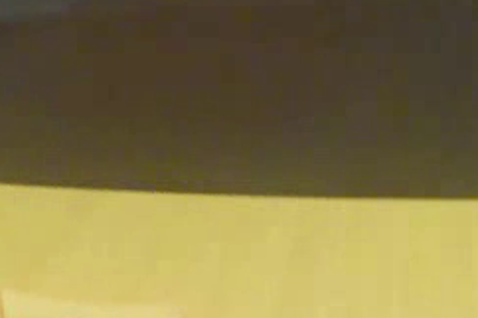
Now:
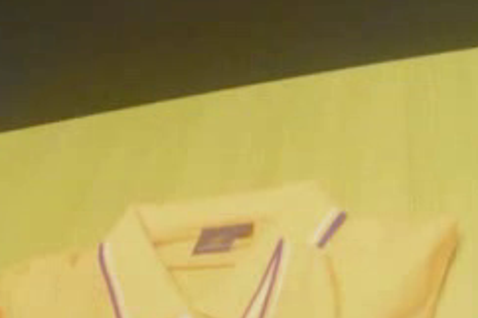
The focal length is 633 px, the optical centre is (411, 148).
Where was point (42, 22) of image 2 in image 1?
out of view
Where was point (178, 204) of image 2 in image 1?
[41, 298]
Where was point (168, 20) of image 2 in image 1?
[81, 107]
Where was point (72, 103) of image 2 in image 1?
out of view
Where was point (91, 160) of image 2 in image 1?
out of view
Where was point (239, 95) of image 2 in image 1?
[133, 198]
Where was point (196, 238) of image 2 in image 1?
out of view
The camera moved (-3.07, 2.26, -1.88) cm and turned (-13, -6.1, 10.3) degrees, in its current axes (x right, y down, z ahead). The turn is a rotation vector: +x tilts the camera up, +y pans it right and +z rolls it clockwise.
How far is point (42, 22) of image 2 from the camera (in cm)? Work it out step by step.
Match in image 1: out of view, so can't triangulate
Depth by eye: about 53.8 cm
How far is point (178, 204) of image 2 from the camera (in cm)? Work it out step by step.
Match in image 1: (41, 298)
Lens distortion: too large to triangulate
Depth by eye: about 44.6 cm
